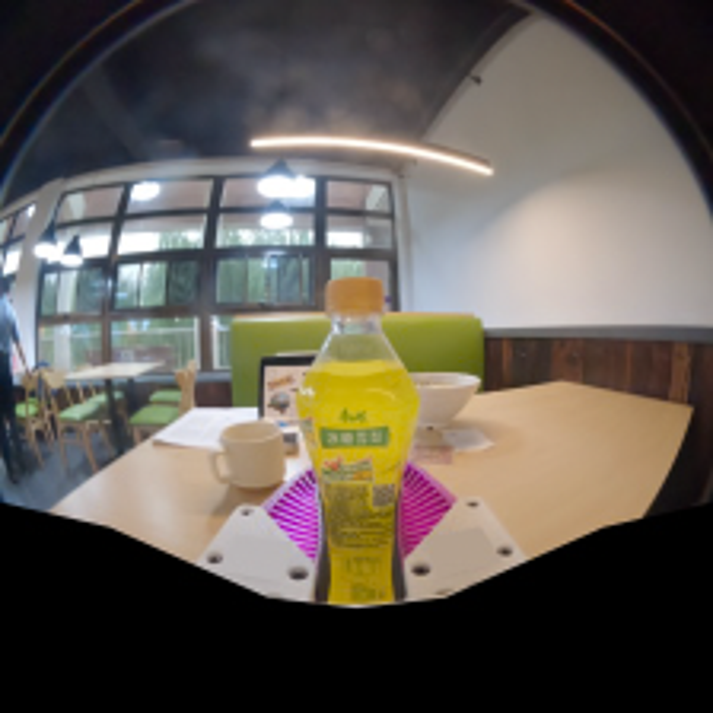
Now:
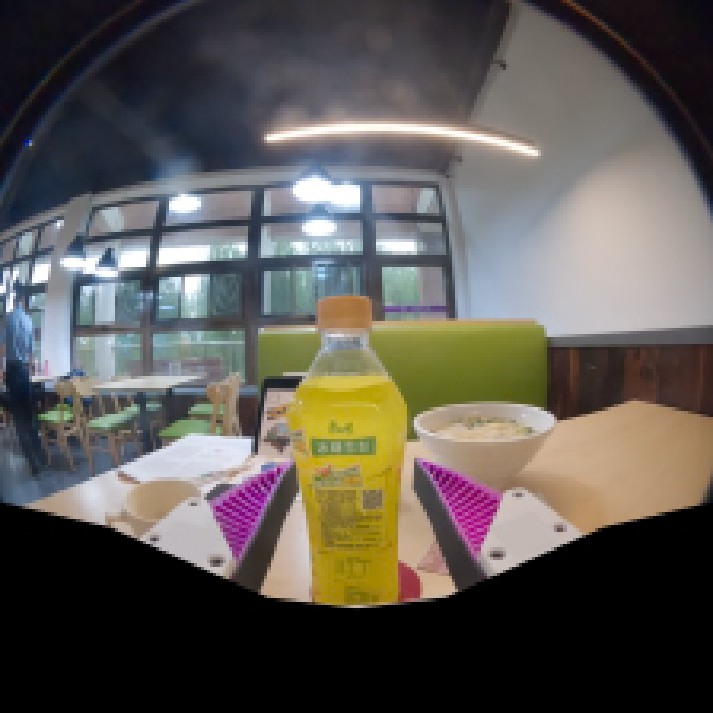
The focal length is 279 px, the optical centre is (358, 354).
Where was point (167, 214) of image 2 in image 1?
[129, 202]
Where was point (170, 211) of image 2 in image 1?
[132, 198]
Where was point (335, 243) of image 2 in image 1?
[284, 234]
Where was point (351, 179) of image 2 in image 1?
[309, 174]
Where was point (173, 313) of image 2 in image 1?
[131, 301]
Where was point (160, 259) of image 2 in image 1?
[121, 246]
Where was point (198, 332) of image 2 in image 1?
[155, 320]
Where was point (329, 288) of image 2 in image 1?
[280, 278]
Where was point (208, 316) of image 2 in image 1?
[165, 304]
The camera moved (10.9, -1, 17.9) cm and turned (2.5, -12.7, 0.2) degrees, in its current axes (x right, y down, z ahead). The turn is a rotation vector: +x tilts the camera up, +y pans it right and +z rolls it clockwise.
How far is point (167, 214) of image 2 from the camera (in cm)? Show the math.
In image 1: (129, 202)
Lens distortion: too large to triangulate
Depth ~ 246.5 cm
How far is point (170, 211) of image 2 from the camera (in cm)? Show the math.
In image 1: (132, 198)
Lens distortion: too large to triangulate
Depth ~ 247.0 cm
